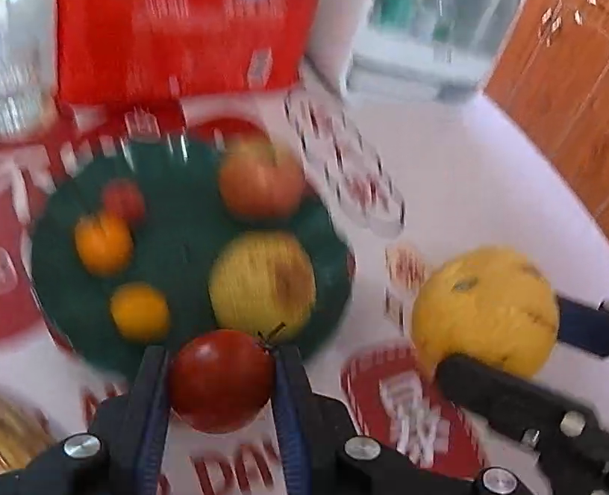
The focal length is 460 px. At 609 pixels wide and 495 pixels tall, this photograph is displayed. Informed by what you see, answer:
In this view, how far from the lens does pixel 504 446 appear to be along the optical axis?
331 mm

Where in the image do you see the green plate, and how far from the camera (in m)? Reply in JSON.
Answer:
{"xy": [186, 262], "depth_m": 0.337}

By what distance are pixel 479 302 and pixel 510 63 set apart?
7.380 feet

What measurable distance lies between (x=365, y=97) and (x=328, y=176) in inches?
7.11

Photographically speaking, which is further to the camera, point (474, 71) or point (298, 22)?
point (474, 71)

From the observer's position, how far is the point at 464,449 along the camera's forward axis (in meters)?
0.320

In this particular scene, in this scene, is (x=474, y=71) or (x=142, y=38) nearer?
(x=142, y=38)

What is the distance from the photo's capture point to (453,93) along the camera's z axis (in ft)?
2.069

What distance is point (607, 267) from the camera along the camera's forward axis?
561mm

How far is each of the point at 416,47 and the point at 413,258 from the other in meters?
0.265

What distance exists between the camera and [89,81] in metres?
0.393

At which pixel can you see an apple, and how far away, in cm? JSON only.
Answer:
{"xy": [260, 181], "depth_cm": 34.8}

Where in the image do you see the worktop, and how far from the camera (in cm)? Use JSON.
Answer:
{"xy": [478, 157], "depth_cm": 60.1}

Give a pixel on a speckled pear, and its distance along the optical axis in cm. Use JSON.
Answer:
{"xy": [263, 287], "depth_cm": 28.0}

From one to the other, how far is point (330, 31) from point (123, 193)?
352mm

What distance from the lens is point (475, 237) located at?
48.4 cm

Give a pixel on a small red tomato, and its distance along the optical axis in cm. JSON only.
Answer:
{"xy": [222, 392], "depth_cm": 10.6}

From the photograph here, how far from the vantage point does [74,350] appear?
271 millimetres

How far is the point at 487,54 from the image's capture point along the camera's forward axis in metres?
0.569

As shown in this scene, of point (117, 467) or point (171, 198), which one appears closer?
point (117, 467)

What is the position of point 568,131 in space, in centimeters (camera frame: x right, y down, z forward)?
(122.5, -50.8, 179.5)

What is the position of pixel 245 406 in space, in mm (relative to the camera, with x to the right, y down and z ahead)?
(-14, 40, 111)
